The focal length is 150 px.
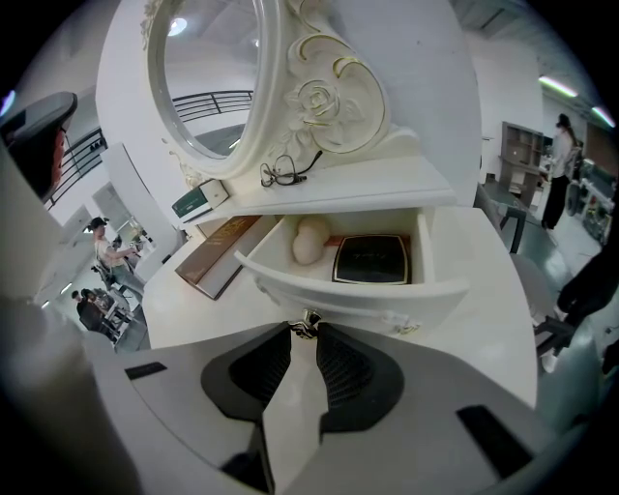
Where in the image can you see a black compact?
(372,258)

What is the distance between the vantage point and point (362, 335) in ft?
0.253

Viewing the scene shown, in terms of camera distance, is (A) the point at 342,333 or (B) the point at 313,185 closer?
(A) the point at 342,333

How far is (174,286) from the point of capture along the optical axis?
12.96 inches

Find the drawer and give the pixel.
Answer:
[347,289]

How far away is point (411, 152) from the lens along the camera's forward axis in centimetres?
14.8

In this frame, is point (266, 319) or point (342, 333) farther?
point (266, 319)

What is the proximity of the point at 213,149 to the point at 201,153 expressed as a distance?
0.042 m

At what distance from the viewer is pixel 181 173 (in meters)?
0.444

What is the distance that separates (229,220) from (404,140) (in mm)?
403

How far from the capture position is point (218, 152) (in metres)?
0.348

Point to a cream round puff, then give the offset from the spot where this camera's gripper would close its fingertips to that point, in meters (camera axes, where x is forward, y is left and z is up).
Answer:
(310, 242), offset (0.085, -0.014, 0.064)

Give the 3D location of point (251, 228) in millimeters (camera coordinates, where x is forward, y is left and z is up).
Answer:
(271, 104, 42)

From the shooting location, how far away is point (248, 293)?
0.207 m

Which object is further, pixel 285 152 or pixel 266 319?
pixel 285 152

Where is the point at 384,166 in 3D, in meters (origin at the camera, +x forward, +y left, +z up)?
(0.148, -0.094, 0.100)

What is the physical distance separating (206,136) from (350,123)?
430 mm

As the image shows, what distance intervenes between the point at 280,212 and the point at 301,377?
168 mm

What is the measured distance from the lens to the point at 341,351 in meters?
0.072

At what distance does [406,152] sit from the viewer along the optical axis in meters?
0.152
